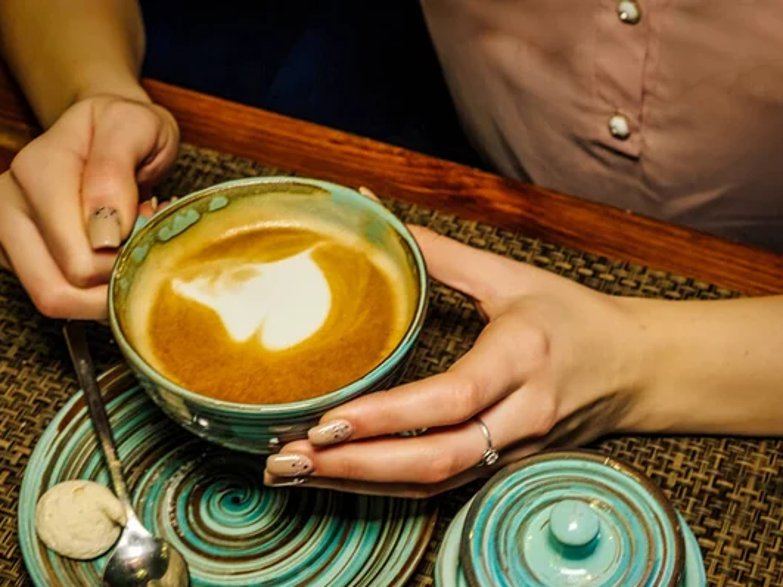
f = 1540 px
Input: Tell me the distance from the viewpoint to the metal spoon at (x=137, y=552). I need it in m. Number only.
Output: 0.644
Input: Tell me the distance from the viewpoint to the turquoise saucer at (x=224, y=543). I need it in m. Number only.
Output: 0.664
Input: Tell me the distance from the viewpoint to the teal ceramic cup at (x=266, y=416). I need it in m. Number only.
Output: 0.590
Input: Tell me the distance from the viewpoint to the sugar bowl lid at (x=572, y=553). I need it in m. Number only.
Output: 0.559
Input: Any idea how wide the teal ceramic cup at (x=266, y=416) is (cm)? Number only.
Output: 12.4
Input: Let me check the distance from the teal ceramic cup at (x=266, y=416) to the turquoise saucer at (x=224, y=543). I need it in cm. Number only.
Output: 9.6
